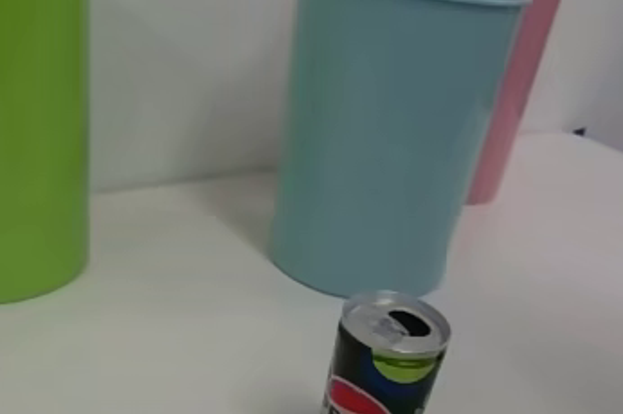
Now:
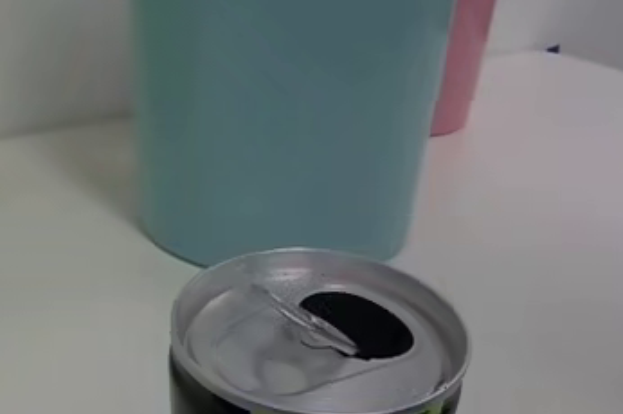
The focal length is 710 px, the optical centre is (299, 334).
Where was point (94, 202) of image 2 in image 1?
[238, 236]
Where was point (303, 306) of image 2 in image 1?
[389, 314]
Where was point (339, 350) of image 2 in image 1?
[401, 331]
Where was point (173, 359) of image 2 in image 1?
[341, 325]
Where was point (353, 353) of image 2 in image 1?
[407, 333]
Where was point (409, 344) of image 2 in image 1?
[428, 332]
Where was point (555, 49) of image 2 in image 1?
[581, 132]
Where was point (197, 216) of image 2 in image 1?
[311, 255]
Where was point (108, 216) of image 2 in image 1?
[249, 247]
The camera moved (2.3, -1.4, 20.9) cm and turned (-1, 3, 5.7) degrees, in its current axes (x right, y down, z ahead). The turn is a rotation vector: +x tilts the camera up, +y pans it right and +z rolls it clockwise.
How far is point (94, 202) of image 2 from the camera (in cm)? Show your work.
Same point in image 1: (238, 236)
Lens distortion: small
Corrected for the turn = (238, 236) rotated by (1, -3, -5.7) degrees = (190, 231)
Disparity in x = 190 - 94 = 96 px
Pixels from centre = 190 - 299 = -109 px
Depth = (focal length * move right - pixels from centre * move ahead) / disparity = (710 * 2.3 - (-109) * 20.9) / 96 = (1633 - (-2278.1)) / 96 = 3911.1 / 96 = 40.7 cm
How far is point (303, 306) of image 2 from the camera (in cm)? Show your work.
Same point in image 1: (389, 314)
Lens distortion: small
Corrected for the turn = (389, 314) rotated by (1, -3, -5.7) degrees = (349, 295)
Disparity in x = 349 - 303 = 46 px
Pixels from centre = 349 - 299 = 50 px
Depth = (focal length * move right - pixels from centre * move ahead) / disparity = (710 * 2.3 - 50 * 20.9) / 46 = (1633 - 1045) / 46 = 588 / 46 = 12.8 cm
